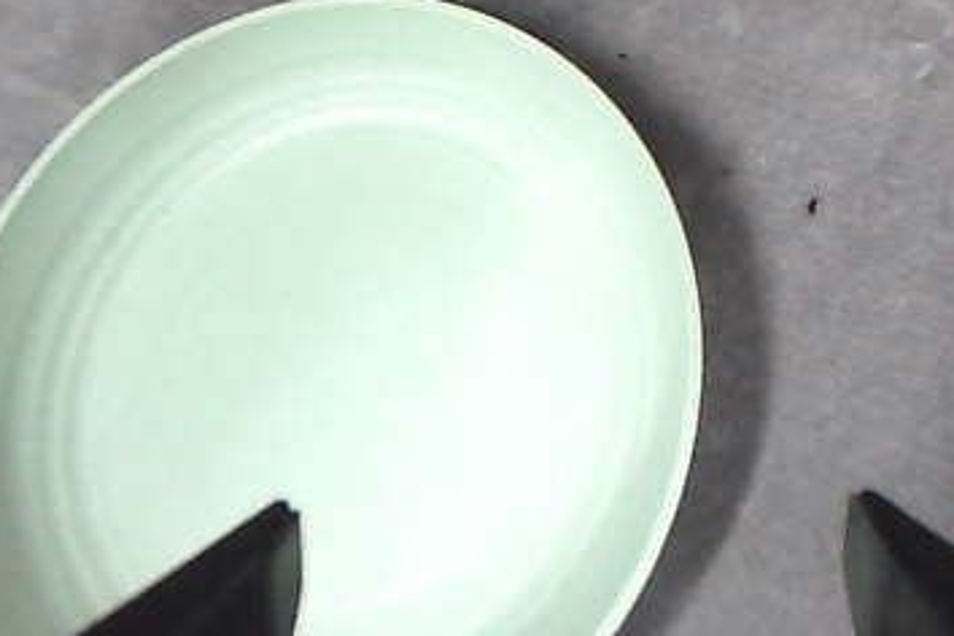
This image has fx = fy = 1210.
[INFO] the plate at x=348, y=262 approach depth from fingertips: 196 millimeters.
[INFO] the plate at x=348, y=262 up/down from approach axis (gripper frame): 50 millimeters down.
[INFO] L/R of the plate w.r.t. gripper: Left.
